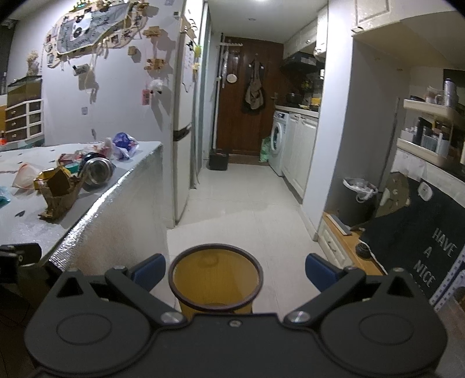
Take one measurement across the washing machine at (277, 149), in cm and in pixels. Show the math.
Real size ≈ 83.8 cm
Opposite edges: (275, 172), (281, 111)
Apparent size = √((281 − 275)² + (172 − 111)²) = 61 px
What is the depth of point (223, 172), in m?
2.771
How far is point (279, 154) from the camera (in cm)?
275.2
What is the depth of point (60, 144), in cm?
121.1
